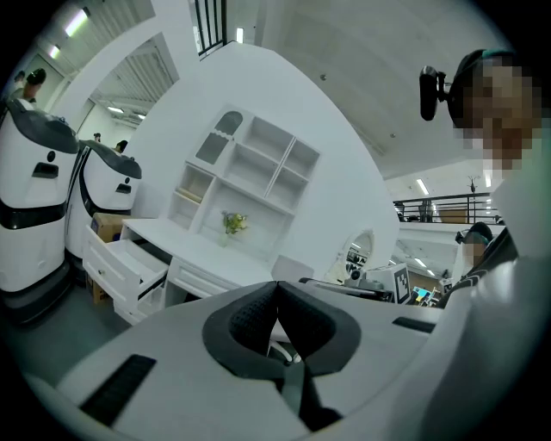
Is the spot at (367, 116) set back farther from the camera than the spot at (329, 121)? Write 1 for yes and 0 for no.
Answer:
1
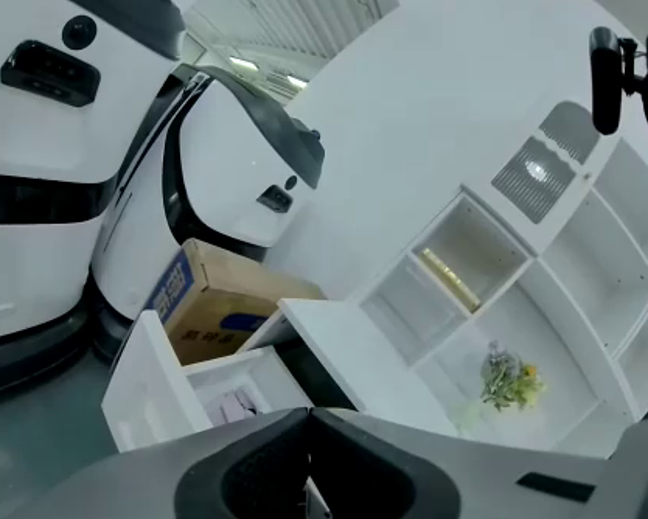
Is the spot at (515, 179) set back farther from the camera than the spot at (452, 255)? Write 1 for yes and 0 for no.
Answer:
0
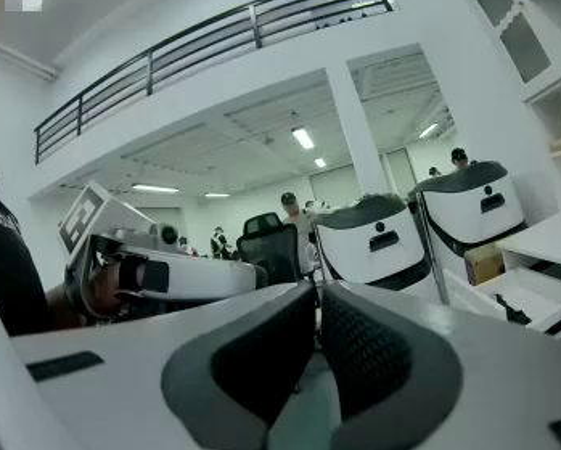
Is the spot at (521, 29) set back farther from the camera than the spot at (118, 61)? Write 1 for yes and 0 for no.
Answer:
0
